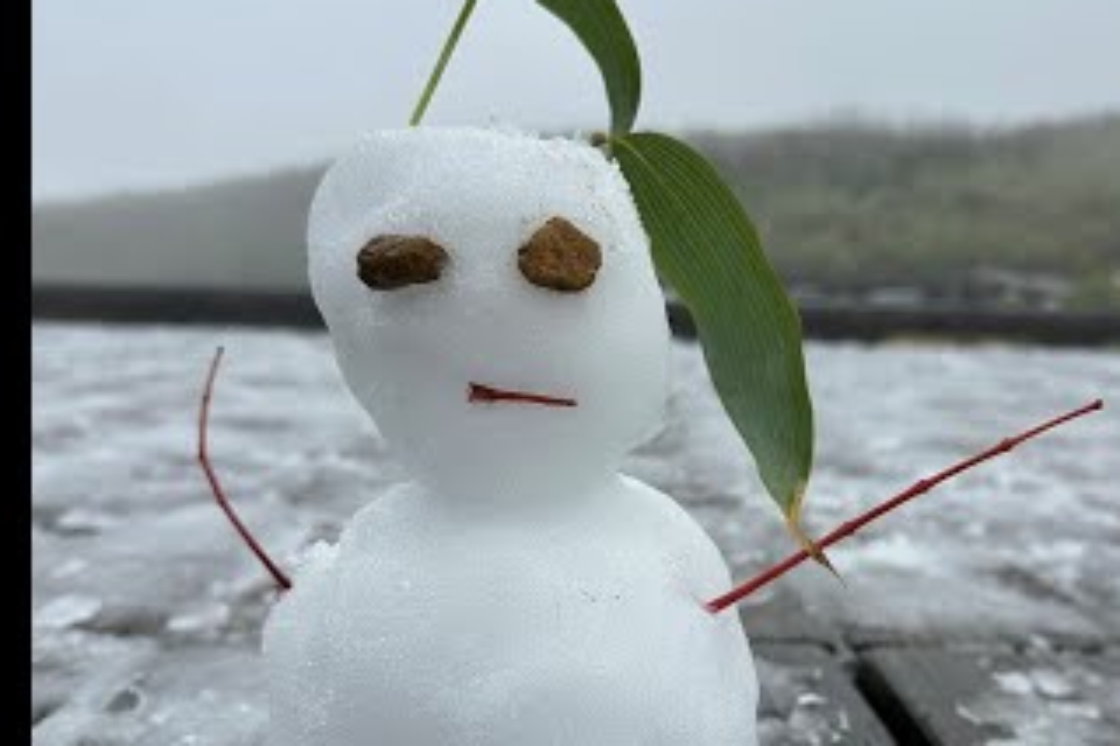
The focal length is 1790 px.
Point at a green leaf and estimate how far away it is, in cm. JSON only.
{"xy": [729, 306], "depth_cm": 34.4}
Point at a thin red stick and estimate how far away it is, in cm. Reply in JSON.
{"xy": [887, 509], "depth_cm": 34.2}
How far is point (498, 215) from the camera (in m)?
0.328
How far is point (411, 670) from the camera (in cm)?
33.1
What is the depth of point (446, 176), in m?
0.329
